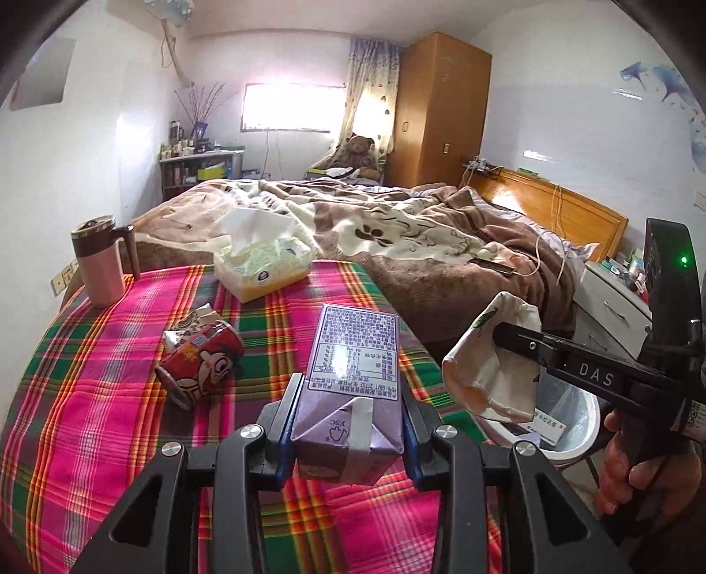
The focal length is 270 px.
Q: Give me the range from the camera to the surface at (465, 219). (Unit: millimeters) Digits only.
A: 1200
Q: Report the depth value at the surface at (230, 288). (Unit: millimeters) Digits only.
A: 363
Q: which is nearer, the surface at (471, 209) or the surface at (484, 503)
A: surface at (484, 503)
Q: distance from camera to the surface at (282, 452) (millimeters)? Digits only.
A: 72
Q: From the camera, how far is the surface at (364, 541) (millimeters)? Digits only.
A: 139
